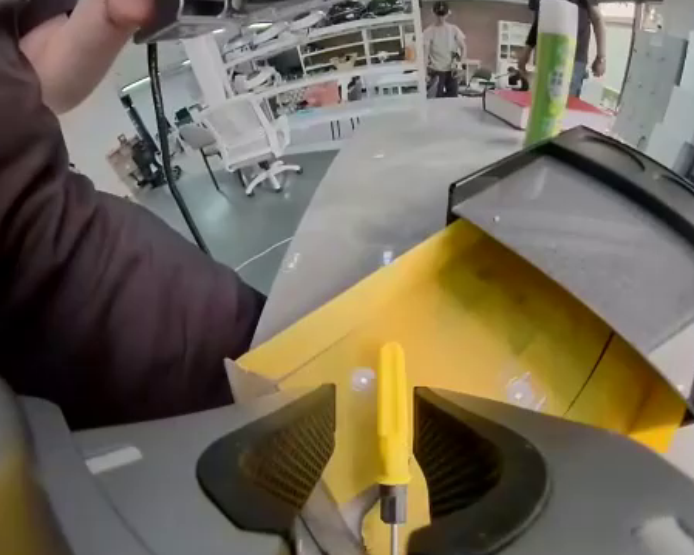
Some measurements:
Prompt: Find the yellow box and give the pixel. Not visible? Then just say 'none'.
Response: (493, 311)

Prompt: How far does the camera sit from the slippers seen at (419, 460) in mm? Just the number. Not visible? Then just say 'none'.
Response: none

